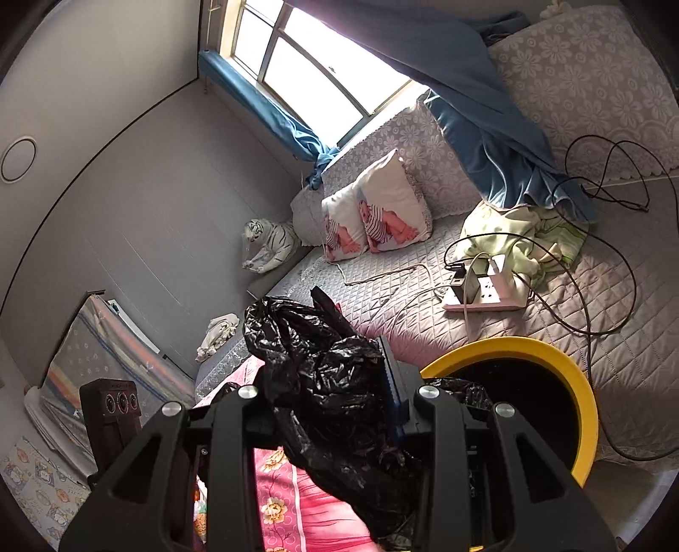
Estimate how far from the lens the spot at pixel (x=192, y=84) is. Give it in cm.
I'd estimate 215.9 centimeters.

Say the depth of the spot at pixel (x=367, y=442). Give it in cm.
The depth is 8.2 centimeters.

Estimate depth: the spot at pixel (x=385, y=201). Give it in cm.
I'd say 102.7 centimeters.

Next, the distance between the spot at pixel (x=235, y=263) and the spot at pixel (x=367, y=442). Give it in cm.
I'd say 261.6 centimeters.

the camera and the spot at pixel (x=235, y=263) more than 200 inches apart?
no

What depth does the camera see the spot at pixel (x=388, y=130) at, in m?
1.032 meters.

